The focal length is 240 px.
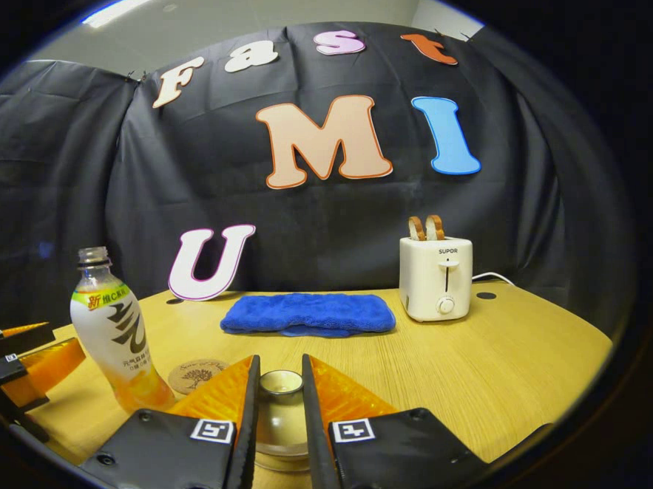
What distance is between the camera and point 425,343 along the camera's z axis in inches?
13.30

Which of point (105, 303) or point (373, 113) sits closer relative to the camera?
point (105, 303)

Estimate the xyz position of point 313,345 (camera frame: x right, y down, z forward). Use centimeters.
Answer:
(-1.7, 19.0, 36.1)

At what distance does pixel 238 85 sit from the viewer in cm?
74.0

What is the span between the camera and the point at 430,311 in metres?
0.41

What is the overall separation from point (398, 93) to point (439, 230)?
59.6 centimetres

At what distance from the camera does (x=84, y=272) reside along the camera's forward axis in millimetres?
103

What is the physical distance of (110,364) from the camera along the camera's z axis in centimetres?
9.9

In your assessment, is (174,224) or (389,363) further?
(174,224)

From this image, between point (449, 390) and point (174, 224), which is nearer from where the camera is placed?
point (449, 390)

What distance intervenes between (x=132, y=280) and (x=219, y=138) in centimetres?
86.3

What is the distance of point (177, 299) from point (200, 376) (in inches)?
20.44

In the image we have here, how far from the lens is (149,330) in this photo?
1.224ft

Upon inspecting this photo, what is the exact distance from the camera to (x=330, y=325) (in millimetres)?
387

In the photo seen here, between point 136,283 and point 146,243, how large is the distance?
24.4 centimetres

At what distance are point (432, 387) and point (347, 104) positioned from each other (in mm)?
880

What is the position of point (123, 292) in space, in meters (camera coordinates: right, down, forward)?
(-0.151, 0.040, 0.127)

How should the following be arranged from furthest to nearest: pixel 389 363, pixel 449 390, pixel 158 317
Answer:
1. pixel 158 317
2. pixel 389 363
3. pixel 449 390

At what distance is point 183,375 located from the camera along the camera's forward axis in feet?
0.73

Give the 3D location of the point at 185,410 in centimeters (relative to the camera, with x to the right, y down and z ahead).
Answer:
(-5.2, 7.5, 5.9)

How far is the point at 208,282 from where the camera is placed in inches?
26.87

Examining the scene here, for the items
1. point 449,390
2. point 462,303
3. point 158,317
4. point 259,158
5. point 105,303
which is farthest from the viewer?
point 259,158

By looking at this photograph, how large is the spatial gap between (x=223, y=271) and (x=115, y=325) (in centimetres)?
62.2
